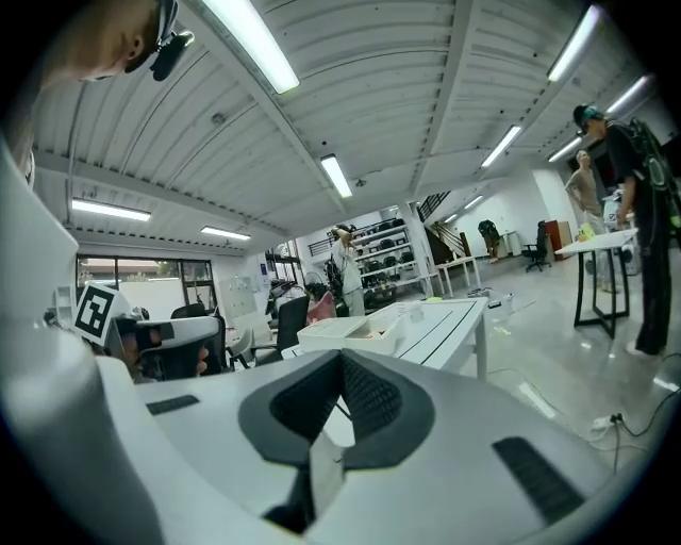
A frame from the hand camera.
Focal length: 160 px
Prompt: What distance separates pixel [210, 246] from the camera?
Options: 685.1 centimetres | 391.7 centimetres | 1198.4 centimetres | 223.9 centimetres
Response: 391.7 centimetres

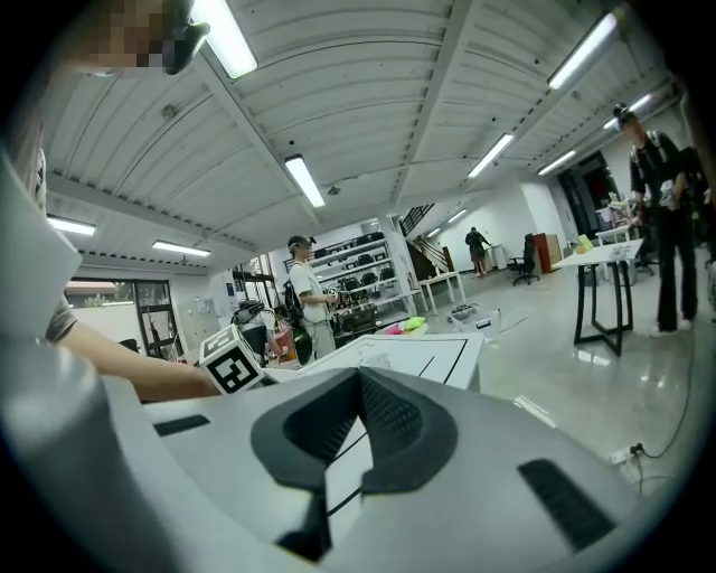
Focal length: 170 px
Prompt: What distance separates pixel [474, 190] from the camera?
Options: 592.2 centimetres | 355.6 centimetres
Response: 355.6 centimetres

